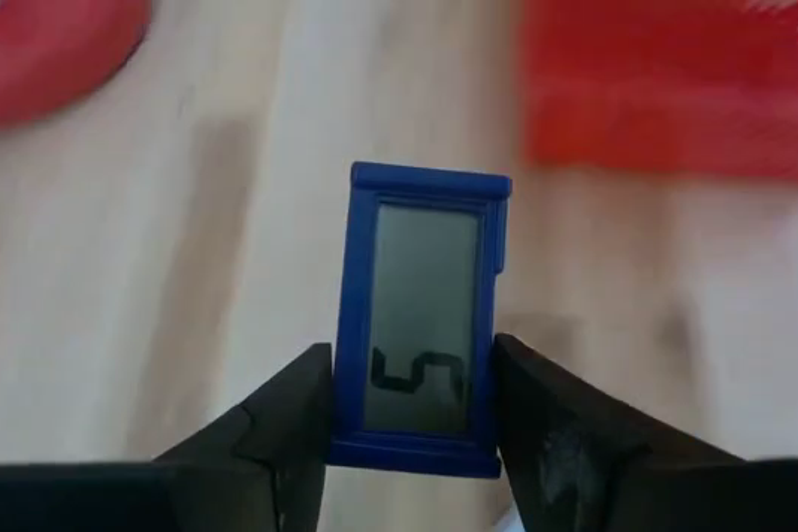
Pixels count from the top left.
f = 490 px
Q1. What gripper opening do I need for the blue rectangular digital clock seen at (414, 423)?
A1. I'd estimate 3 cm.

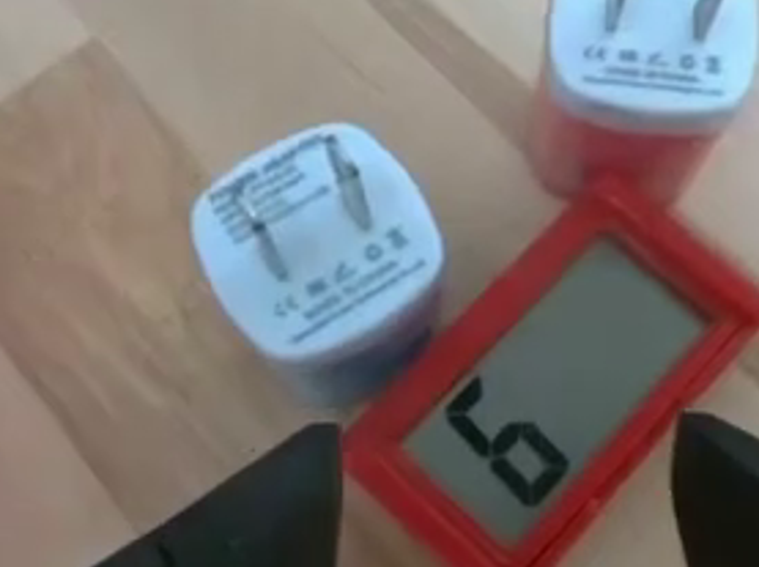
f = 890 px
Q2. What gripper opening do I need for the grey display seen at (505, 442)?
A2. I'd estimate 2 cm.

